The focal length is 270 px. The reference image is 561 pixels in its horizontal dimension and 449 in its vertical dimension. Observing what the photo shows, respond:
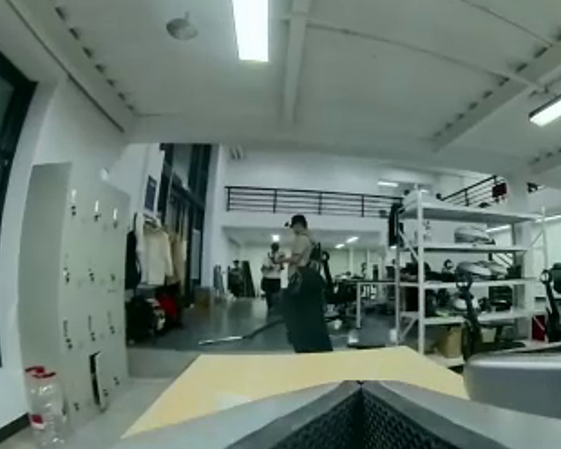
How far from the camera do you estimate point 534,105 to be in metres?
1.89

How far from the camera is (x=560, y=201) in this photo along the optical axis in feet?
11.58

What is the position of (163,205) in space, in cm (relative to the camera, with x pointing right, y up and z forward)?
(-200.6, 33.7, 476.3)

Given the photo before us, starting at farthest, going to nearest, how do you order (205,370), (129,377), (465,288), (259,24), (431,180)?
(431,180), (129,377), (465,288), (259,24), (205,370)

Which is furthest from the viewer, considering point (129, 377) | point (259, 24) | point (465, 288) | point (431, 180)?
point (431, 180)

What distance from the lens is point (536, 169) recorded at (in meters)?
2.87

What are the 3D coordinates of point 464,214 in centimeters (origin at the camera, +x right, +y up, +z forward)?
(197.8, 14.4, 254.2)

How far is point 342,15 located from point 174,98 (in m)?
1.85

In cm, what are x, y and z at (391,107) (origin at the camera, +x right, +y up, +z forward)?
(108.7, 123.2, 255.8)

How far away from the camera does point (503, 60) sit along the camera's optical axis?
61.35 inches

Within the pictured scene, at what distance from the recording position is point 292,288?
1446 millimetres

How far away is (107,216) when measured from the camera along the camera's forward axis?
7.249ft

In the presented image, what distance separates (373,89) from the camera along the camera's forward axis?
2333 millimetres

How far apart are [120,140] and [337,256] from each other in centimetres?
407.6

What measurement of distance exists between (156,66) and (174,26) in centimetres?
101.3

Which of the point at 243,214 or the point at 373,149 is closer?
the point at 373,149

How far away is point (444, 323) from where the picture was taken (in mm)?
2181

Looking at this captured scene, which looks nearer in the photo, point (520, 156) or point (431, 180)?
point (520, 156)

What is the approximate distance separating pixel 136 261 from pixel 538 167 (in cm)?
542.6

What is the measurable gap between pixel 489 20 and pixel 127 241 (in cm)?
380.9

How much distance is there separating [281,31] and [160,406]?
7.327ft

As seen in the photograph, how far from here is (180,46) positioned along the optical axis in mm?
2023

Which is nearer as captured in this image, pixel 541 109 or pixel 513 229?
pixel 541 109
